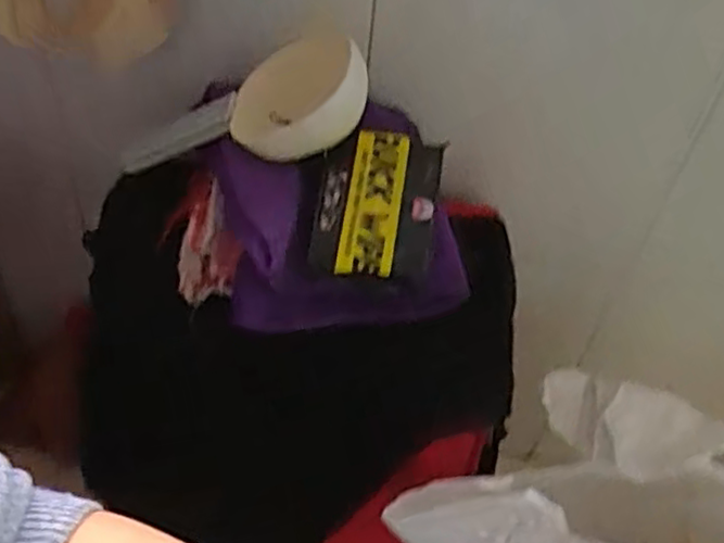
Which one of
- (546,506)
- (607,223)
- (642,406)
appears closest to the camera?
(546,506)

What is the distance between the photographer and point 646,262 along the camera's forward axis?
672 mm

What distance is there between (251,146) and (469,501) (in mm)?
261

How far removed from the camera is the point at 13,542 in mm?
251

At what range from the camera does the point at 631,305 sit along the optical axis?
715 mm

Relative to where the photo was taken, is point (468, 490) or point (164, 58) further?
point (164, 58)

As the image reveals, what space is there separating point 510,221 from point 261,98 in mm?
292

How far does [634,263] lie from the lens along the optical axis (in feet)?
2.21

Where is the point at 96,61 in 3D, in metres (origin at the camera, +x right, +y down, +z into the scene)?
(-0.210, -0.166, 0.600)

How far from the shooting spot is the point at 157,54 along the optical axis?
1.971 ft

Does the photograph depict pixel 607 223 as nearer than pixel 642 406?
No

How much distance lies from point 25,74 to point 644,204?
1.743 ft

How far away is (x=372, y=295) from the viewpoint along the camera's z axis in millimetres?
477

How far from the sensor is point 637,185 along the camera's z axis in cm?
63.5

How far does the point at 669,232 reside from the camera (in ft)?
2.13

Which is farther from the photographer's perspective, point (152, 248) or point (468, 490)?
point (152, 248)

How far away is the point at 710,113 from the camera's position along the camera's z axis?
55.4 centimetres

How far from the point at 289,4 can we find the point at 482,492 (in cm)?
37.4

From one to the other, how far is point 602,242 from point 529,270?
0.07 m

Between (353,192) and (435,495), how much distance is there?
197mm

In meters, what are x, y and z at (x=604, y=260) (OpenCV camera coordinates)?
(0.216, -0.010, 0.678)

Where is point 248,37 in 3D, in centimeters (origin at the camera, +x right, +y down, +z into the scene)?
(-8.9, -18.4, 59.6)

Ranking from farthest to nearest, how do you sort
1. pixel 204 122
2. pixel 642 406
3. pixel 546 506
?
pixel 642 406
pixel 204 122
pixel 546 506
